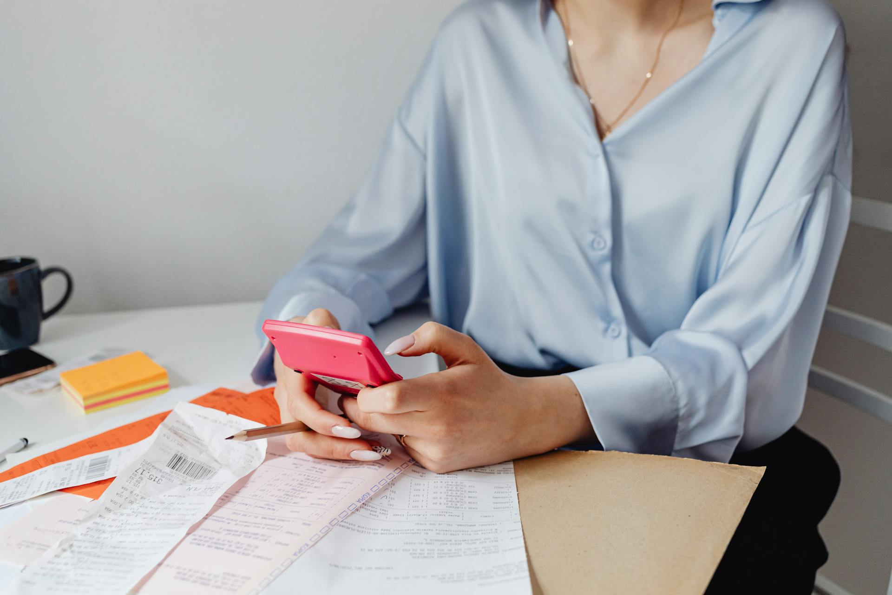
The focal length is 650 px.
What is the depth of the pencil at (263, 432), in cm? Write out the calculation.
Opposite edges: (226, 438), (307, 425)
Actual size across the line of sight ~ 7.9 cm
Size in the image = sqrt((307 - 226)**2 + (438 - 425)**2) = 82 px
Distance from the camera = focal length * actual size / size in the image = 650 * 7.9 / 82 = 62.6 cm
